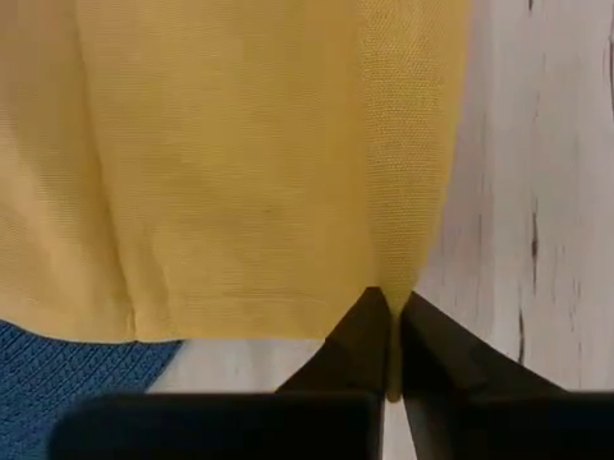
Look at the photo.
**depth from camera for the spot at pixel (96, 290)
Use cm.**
Roughly 15.6 centimeters from the viewpoint.

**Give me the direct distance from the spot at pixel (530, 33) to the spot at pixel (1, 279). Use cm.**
approx 20.4 centimeters

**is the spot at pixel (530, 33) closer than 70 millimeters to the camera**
No

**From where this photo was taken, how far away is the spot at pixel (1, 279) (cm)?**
About 15.9 centimeters.

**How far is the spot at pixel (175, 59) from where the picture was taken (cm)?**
I'd say 14.1 centimeters.

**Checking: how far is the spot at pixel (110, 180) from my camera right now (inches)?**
It's 5.9 inches away.

